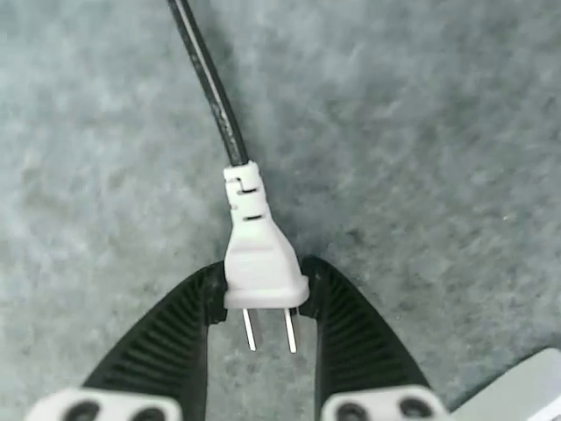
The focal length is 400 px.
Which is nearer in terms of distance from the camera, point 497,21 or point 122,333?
point 497,21

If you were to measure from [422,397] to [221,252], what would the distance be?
6.7 cm

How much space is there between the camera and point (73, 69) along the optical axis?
9.9cm

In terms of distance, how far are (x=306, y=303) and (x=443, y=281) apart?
0.044m

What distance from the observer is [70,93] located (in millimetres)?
101

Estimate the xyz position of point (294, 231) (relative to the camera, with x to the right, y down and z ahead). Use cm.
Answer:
(0.5, 0.7, 11.7)

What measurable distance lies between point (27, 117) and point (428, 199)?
0.360ft

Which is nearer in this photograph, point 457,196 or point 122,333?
point 457,196

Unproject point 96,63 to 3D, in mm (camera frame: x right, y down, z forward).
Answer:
(-44, -35, 98)

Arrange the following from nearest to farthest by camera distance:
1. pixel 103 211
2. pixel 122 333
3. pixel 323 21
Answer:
pixel 323 21
pixel 103 211
pixel 122 333

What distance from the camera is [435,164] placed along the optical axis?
0.107 metres

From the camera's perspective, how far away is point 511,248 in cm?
11.8

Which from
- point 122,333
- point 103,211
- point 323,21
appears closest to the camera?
point 323,21

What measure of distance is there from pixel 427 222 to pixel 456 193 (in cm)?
1.1

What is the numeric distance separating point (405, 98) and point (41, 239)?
0.112 meters

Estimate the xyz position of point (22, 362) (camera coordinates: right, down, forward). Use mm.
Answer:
(-93, 57, 145)

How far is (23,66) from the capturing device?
0.098 metres

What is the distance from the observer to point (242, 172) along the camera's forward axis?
0.103m

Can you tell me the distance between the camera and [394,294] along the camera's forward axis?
0.125 meters

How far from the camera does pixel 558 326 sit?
0.131 metres

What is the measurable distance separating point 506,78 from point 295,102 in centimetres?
5.2

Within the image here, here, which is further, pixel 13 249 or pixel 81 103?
pixel 13 249

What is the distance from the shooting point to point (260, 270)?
10.8 centimetres
